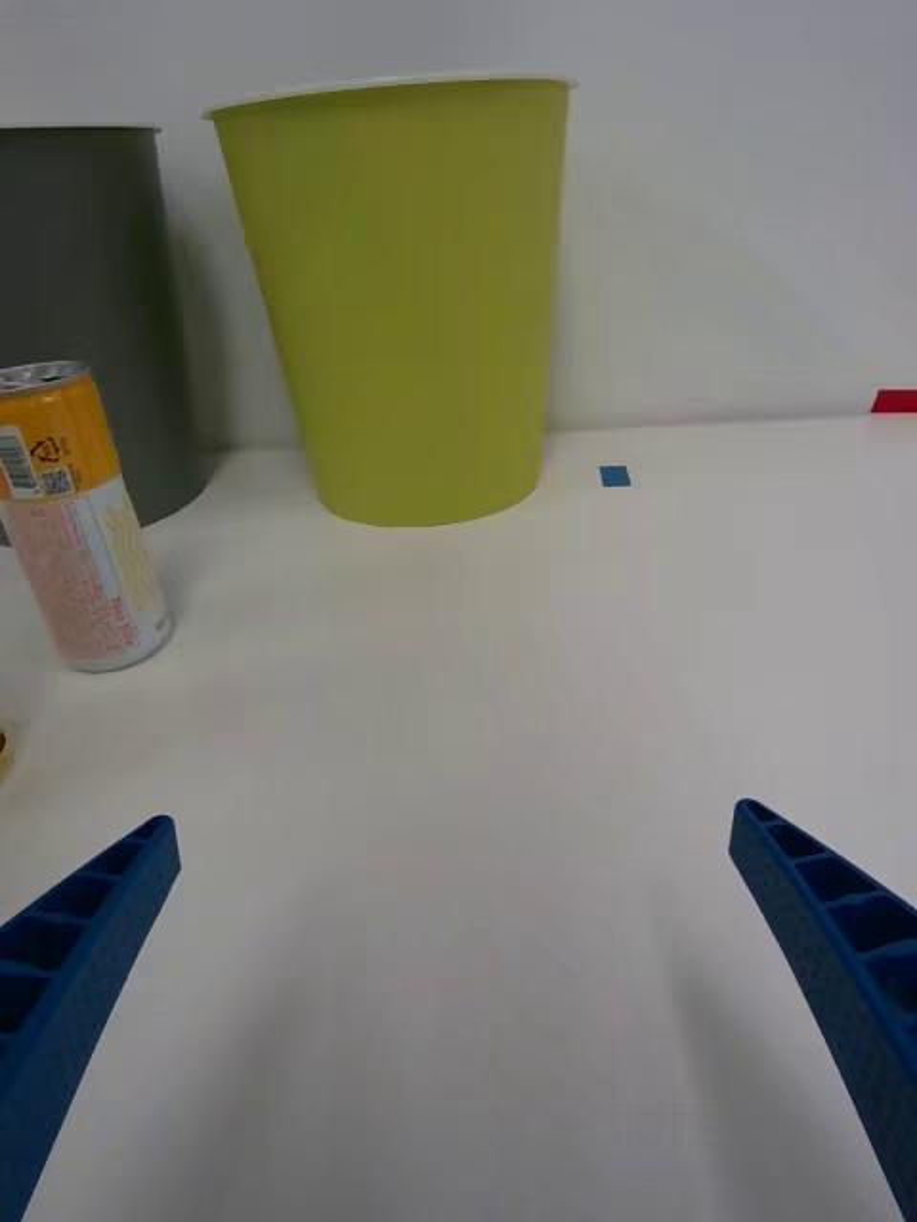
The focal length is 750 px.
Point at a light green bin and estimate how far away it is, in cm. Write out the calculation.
Pixel: (409, 296)
Edges: (387, 81), (387, 526)
Size in pixels = 526 - 81 = 445 px
Physical size ≈ 23.1 cm
Depth = focal length · physical size / size in pixels = 750 · 23.1 / 445 = 38.9 cm
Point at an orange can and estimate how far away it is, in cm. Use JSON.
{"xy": [81, 518], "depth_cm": 31.5}
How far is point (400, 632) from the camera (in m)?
0.366
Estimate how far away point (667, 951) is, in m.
0.214
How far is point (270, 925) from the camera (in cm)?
23.0
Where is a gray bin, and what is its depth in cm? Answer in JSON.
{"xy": [86, 308], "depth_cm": 42.4}
